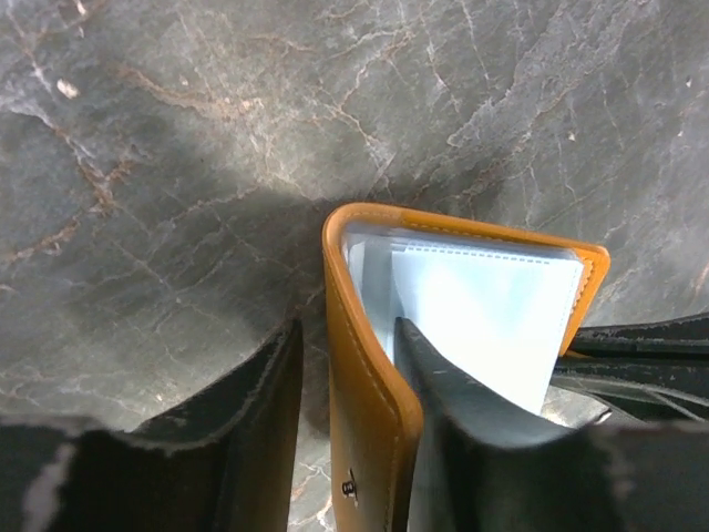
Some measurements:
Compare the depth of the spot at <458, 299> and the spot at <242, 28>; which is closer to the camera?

spot at <242, 28>

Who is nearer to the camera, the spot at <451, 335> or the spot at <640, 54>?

spot at <451, 335>

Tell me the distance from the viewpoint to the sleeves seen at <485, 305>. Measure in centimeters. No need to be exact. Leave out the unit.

14

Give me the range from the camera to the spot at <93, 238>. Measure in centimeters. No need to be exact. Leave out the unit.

11

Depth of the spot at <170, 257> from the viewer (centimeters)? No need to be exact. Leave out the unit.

12

